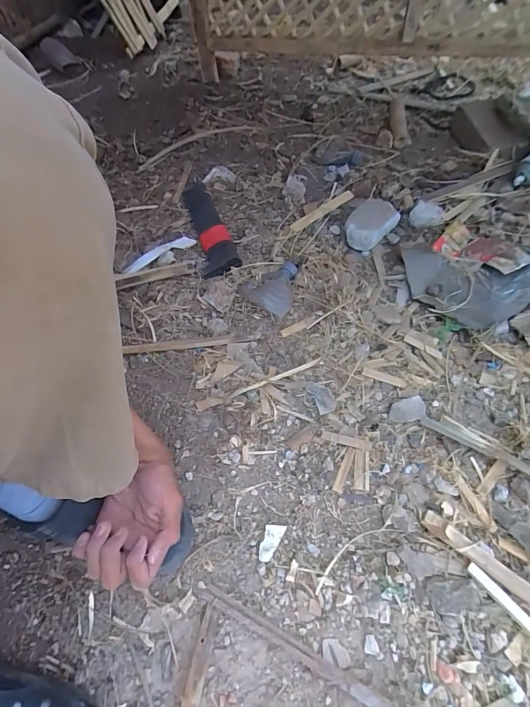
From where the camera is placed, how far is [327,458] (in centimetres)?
52.9

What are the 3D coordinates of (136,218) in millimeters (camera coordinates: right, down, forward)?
(-287, -299, 803)

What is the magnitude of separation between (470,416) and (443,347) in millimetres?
122

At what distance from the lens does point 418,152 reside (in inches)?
37.35

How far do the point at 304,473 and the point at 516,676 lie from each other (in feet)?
1.00

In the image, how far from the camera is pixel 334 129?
100.2cm

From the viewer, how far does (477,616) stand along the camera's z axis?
41.3 cm

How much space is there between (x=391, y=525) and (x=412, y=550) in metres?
0.04

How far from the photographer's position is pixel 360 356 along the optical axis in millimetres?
598

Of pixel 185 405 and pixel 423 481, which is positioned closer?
pixel 423 481

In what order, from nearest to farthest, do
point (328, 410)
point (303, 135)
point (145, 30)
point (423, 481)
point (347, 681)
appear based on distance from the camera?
point (347, 681) → point (423, 481) → point (328, 410) → point (303, 135) → point (145, 30)

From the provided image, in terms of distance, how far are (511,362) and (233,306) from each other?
18.90 inches

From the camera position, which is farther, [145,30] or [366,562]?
[145,30]

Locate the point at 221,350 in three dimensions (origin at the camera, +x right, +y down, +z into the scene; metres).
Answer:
(-0.075, -0.005, 0.626)

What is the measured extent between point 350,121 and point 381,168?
258 mm

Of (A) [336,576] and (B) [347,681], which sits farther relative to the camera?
(A) [336,576]

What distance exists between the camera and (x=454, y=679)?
15.16 inches

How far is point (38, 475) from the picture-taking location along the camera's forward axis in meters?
0.36

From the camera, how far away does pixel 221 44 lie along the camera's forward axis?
3.463 feet

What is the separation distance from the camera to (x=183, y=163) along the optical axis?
924mm

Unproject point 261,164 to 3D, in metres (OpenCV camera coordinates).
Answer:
(-0.010, -0.476, 0.908)

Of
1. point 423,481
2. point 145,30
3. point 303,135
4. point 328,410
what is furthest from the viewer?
point 145,30

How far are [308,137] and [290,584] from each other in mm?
1024
